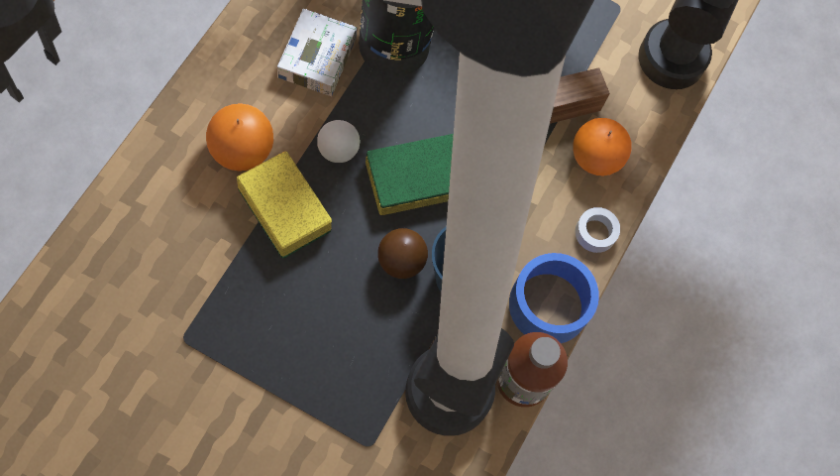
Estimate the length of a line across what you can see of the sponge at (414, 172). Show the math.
True span ~ 7.7 cm
Opposite edges: (408, 143), (421, 206)
Span in the image = sqrt((421 - 408)**2 + (206 - 143)**2) = 64 px
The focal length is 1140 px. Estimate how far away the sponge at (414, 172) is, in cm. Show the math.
Distance from the camera = focal length * true span / span in the image = 1140 * 7.7 / 64 = 137.2 cm
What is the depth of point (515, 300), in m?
1.267
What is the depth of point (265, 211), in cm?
127.7
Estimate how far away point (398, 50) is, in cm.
133.3
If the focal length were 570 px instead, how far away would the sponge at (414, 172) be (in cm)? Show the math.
Distance from the camera = focal length * true span / span in the image = 570 * 7.7 / 64 = 68.6 cm
